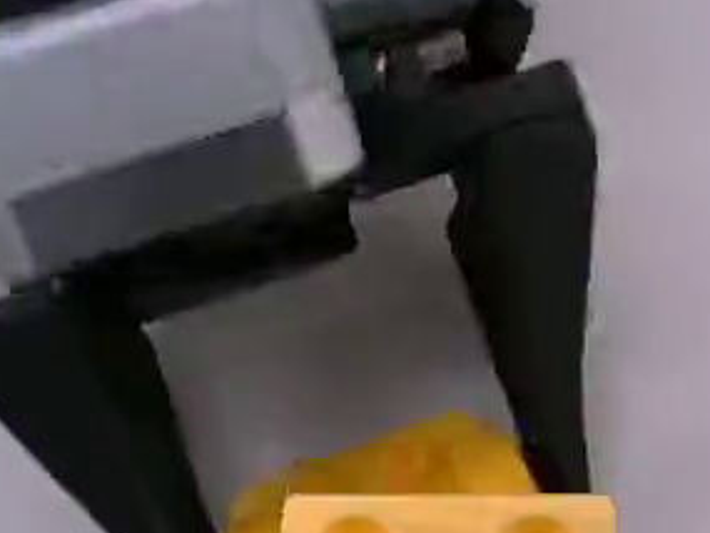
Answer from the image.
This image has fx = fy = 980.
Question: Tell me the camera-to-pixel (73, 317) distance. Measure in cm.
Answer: 15.7

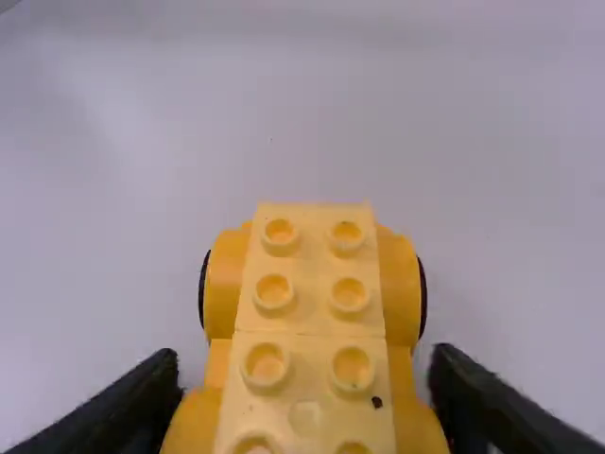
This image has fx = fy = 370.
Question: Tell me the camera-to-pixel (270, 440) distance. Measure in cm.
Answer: 6.1

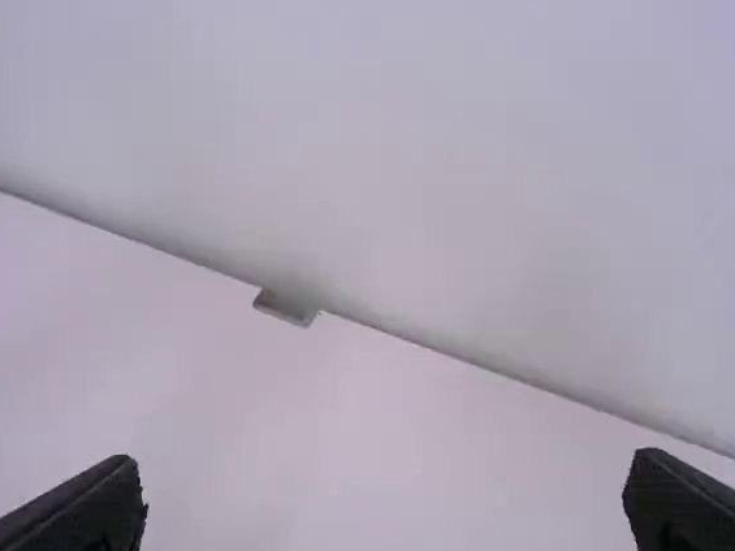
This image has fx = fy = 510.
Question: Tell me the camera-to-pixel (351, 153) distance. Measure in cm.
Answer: 45.4

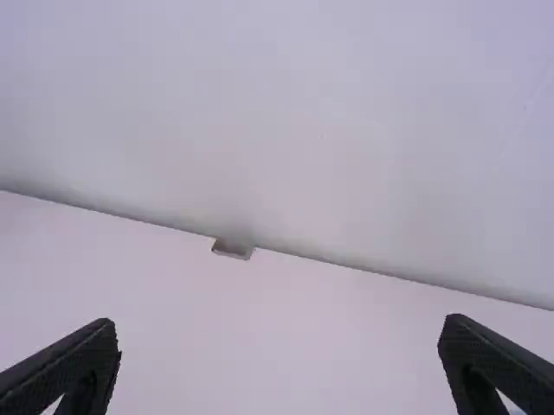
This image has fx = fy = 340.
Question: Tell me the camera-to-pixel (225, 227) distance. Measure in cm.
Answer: 58.0

